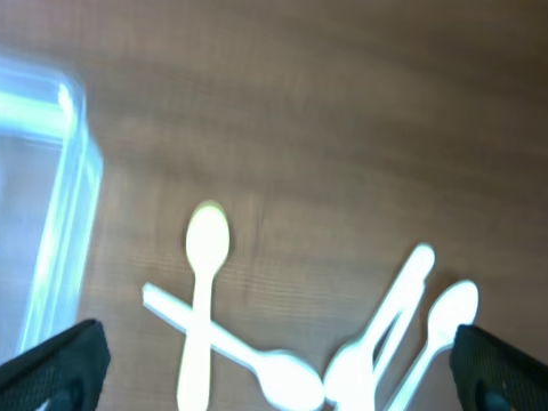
### How far does the TCP still need to travel forward to reach the level of the container at [9, 158]?
[A] 153.9 centimetres
[B] 19.8 centimetres
[C] 77.7 centimetres
[D] 39.3 centimetres
[B] 19.8 centimetres

### wrist cam says up or down from the gripper's centerline for the white spoon at [288, 377]?
[A] up
[B] down
[B] down

### Give me the fingertip distance to the long white handle at [161, 303].
[A] 4.7 centimetres
[B] 13.0 centimetres
[C] 21.8 centimetres
[D] 7.8 centimetres
[C] 21.8 centimetres

### how far forward must the claw go to be level with the white spoon at [288, 377]
[A] 29.8 centimetres
[B] 6.7 centimetres
[C] 14.1 centimetres
[D] 62.9 centimetres
[C] 14.1 centimetres

